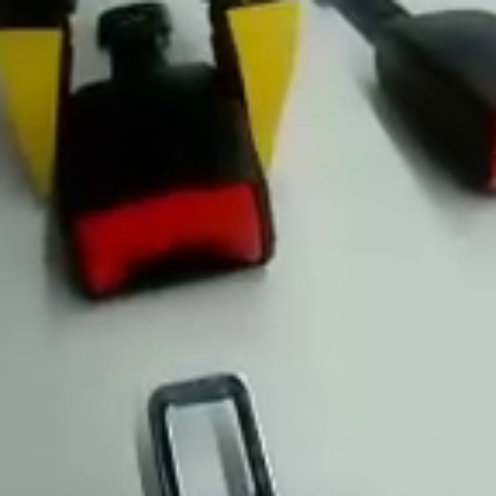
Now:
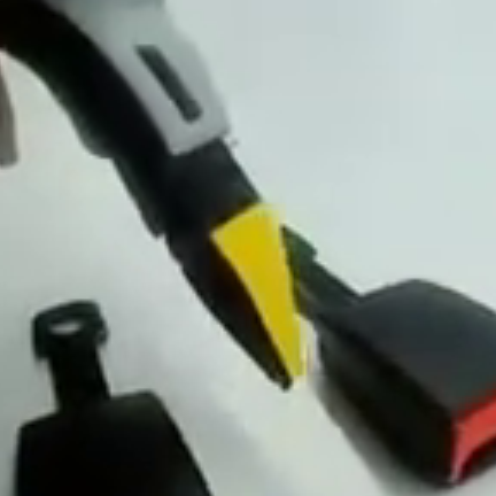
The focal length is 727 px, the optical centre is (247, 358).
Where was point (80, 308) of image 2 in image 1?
[147, 7]
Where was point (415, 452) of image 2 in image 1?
[458, 150]
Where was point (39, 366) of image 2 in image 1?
[101, 51]
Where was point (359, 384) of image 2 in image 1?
[412, 87]
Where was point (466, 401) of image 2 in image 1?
out of view
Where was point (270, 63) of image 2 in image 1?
out of view
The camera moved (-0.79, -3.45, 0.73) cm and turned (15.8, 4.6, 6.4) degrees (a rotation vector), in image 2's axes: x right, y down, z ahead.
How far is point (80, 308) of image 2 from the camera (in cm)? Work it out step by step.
In image 1: (147, 7)
Lens distortion: too large to triangulate
Estimated depth ≈ 28.8 cm
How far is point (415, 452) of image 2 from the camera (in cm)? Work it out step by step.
In image 1: (458, 150)
Lens distortion: too large to triangulate
Estimated depth ≈ 20.8 cm
